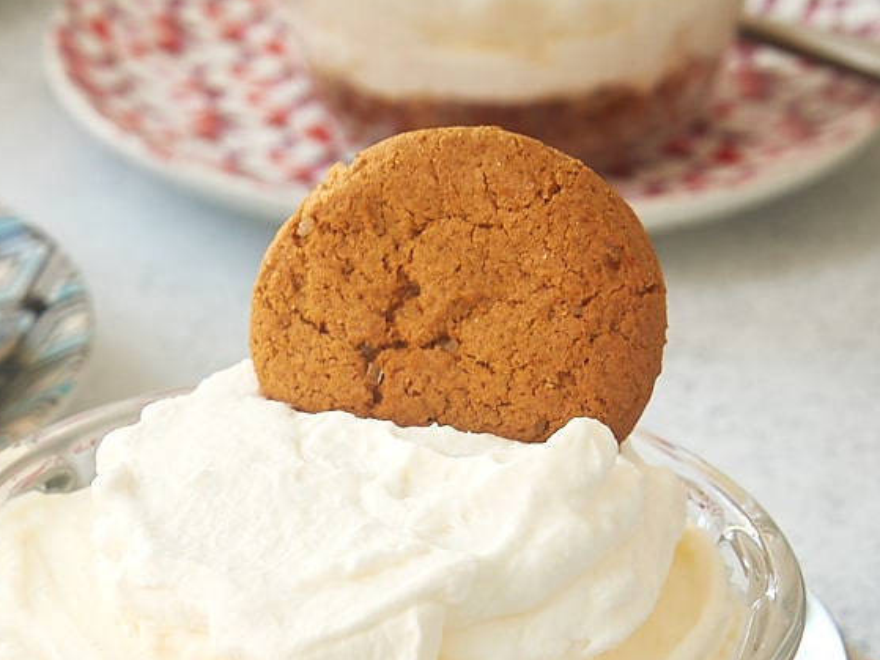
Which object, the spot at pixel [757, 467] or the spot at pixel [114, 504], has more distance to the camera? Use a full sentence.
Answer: Of the spot at pixel [757, 467] and the spot at pixel [114, 504], the one farther from the camera is the spot at pixel [757, 467].
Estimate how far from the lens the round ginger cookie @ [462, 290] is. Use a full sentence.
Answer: The round ginger cookie @ [462, 290] appears at a camera distance of 36.4 centimetres.
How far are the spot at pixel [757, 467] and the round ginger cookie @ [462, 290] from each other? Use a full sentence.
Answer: Measured in 3D, the distance from the spot at pixel [757, 467] to the round ginger cookie @ [462, 290] is 15.1 centimetres.
